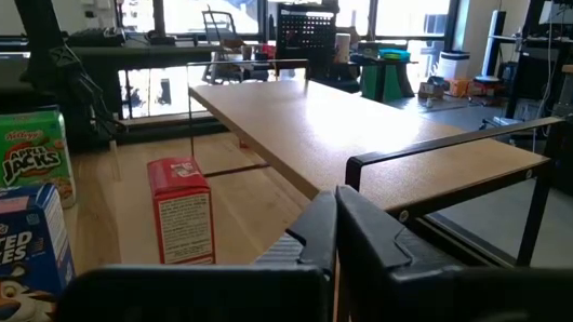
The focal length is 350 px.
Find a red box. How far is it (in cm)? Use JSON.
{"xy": [183, 212], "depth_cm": 27.0}
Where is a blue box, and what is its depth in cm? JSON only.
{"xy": [12, 266], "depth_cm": 24.3}
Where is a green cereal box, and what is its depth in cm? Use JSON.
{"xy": [24, 136], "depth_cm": 41.8}
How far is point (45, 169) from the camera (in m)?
0.44
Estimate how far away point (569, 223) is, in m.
2.16
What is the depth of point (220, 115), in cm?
39.1
